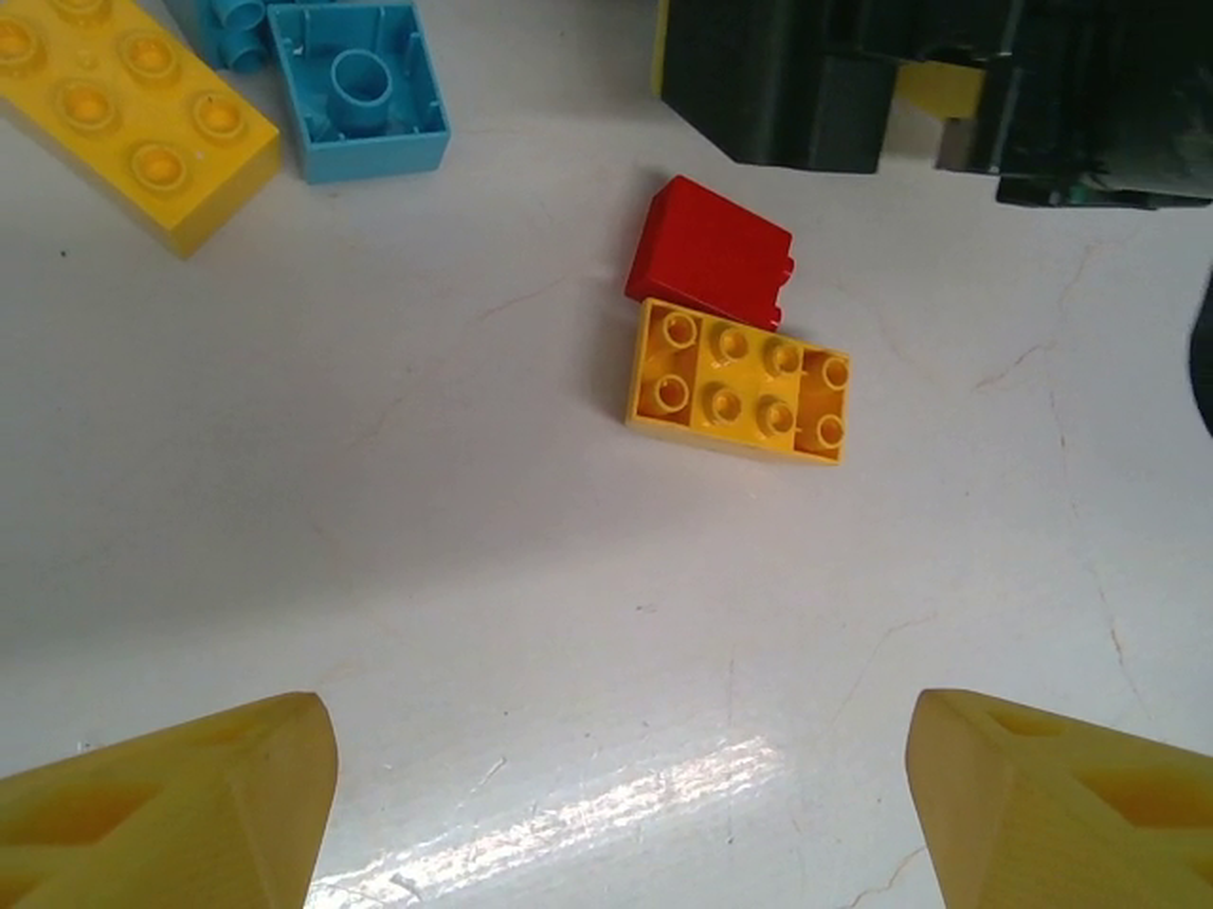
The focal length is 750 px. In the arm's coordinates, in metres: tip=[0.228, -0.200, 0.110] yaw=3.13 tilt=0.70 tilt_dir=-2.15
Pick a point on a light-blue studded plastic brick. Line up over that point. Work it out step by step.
Light-blue studded plastic brick: at (368, 114)
Going straight down, the gripper lands at: (459, 645)
Gap right in the image: about -0.026 m
Gap up in the image: about 0.118 m
Image right, in the arm's axes = (cos(yaw), sin(yaw)) = (cos(3.13), sin(3.13)) = (-1.000, 0.012)
Image up, in the arm's axes = (-sin(yaw), cos(yaw)) = (-0.012, -1.000)
Move = gap right * image right + gap up * image up = -0.026 * (-1.000, 0.012) + 0.118 * (-0.012, -1.000) = (0.025, -0.118) m
New position = tip + move = (0.228, -0.200) + (0.025, -0.118) = (0.253, -0.318) m
Distance to move = sqrt(0.025^2 + (-0.118)^2) = 0.121 m
Lined up before moving (within 0.02 m)? 0.121 >= 0.02, so no
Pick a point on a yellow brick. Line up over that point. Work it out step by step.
Yellow brick: at (95, 74)
Going straight down, the gripper lands at: (459, 645)
Gap right in the image: about -0.077 m
Gap up in the image: about 0.115 m
Image right, in the arm's axes = (cos(yaw), sin(yaw)) = (cos(3.13), sin(3.13)) = (-1.000, 0.012)
Image up, in the arm's axes = (-sin(yaw), cos(yaw)) = (-0.012, -1.000)
Move = gap right * image right + gap up * image up = -0.077 * (-1.000, 0.012) + 0.115 * (-0.012, -1.000) = (0.076, -0.116) m
New position = tip + move = (0.228, -0.200) + (0.076, -0.116) = (0.304, -0.316) m
Distance to move = sqrt(0.076^2 + (-0.116)^2) = 0.139 m
Lined up before moving (within 0.02 m)? 0.139 >= 0.02, so no
